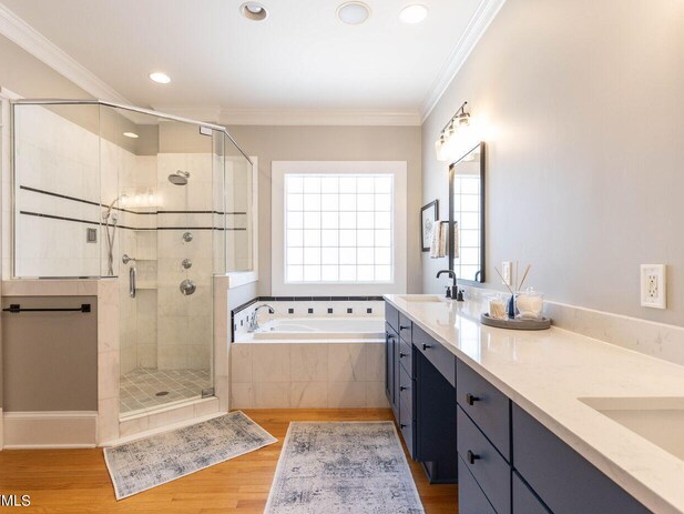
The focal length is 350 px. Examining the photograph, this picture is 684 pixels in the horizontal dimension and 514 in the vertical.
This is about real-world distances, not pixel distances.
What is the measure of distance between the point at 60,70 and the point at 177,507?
9.97ft

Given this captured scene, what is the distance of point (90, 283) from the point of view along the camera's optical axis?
2209 mm

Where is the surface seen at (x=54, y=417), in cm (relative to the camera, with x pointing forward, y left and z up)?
(220, 178, -100)

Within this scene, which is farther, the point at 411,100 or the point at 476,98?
the point at 411,100

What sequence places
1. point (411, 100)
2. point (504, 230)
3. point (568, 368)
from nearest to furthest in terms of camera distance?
point (568, 368) → point (504, 230) → point (411, 100)

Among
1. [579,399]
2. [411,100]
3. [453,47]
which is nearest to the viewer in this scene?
[579,399]

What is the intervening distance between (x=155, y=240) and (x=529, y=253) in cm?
287

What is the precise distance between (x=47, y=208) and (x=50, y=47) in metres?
1.13

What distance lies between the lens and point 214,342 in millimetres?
2701

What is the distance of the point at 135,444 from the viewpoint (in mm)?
2190

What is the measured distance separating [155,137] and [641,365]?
3.43 meters

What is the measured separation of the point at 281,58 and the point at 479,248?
1.97 meters

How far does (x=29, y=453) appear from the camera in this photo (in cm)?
213

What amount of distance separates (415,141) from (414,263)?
125 cm

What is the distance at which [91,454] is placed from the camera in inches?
83.0

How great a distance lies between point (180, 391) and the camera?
106 inches

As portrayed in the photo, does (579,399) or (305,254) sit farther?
(305,254)

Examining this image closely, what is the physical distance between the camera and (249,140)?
11.8ft

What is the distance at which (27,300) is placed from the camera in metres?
2.20

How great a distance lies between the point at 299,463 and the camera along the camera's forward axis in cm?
199

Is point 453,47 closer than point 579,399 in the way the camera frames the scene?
No

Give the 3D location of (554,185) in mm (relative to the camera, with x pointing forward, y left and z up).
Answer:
(1476, -889, 296)

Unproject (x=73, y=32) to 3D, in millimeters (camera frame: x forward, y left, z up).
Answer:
(2355, 1773, 1481)
